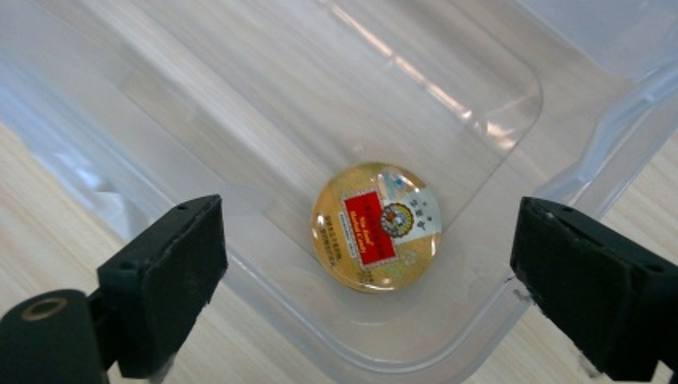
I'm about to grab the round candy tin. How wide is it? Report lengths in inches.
2.6 inches
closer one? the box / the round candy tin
The round candy tin
